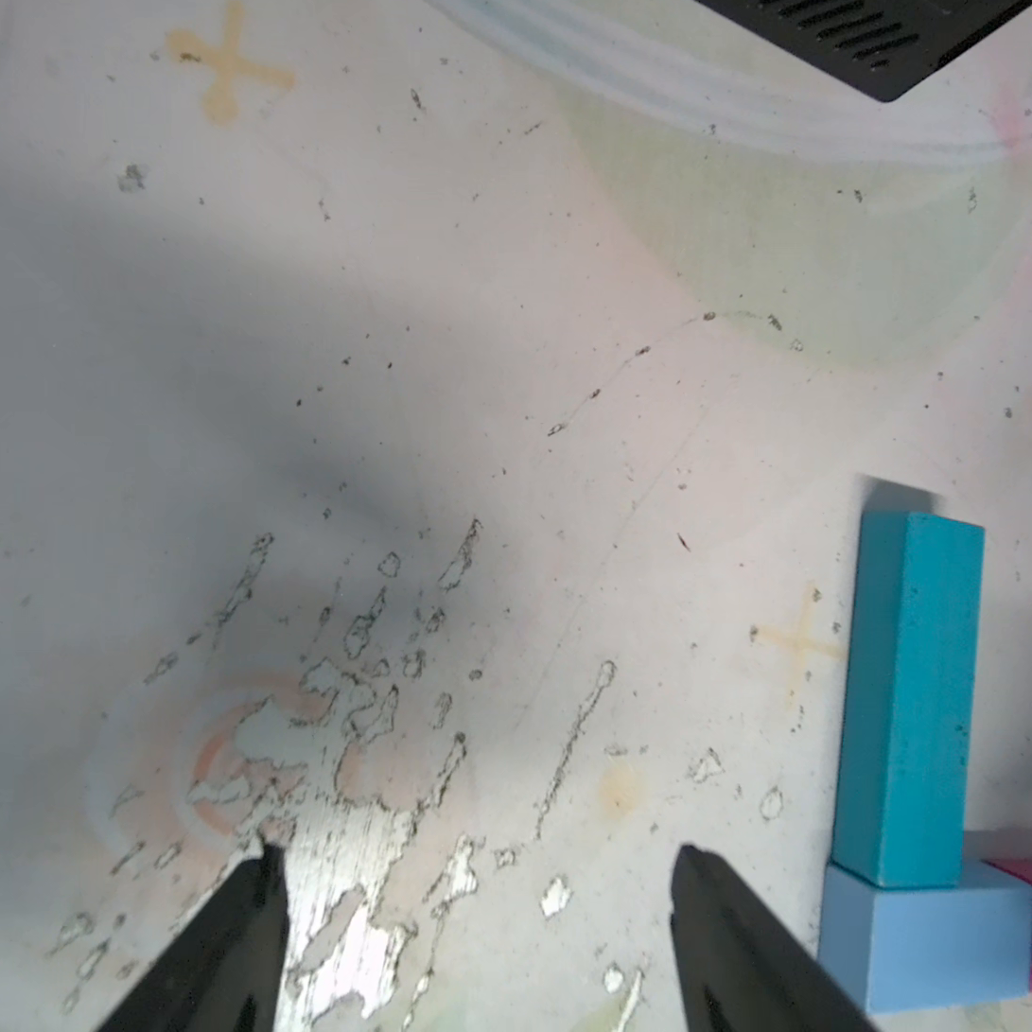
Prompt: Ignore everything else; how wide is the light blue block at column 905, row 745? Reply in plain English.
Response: Side to side, the width of the light blue block at column 905, row 745 is about 3.2 centimeters.

